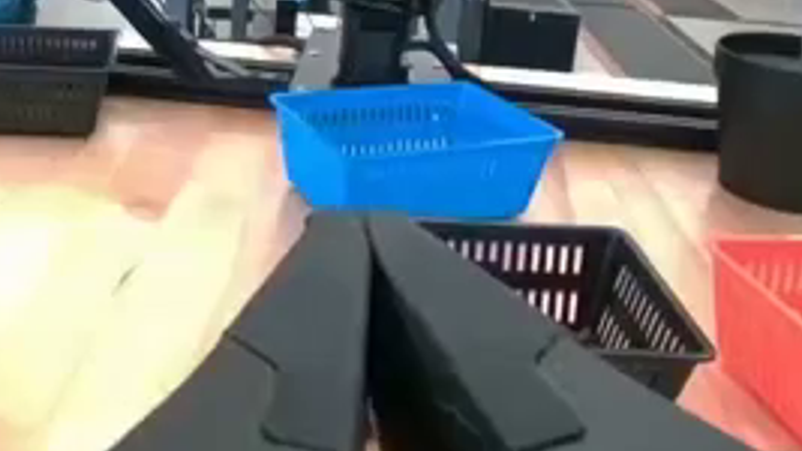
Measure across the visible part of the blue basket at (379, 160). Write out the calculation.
Real size ~ 16.2 cm
Edge pixels: (283, 150), (551, 150)
Size in the image = 551 - 283 = 268 px
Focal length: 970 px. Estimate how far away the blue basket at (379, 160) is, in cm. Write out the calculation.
Distance from the camera = focal length * real size / size in the image = 970 * 16.2 / 268 = 58.6 cm
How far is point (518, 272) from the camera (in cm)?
47.1
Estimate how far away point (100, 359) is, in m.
0.436
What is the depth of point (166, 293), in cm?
49.5
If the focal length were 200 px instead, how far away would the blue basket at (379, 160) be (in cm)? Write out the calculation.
Distance from the camera = focal length * real size / size in the image = 200 * 16.2 / 268 = 12.1 cm
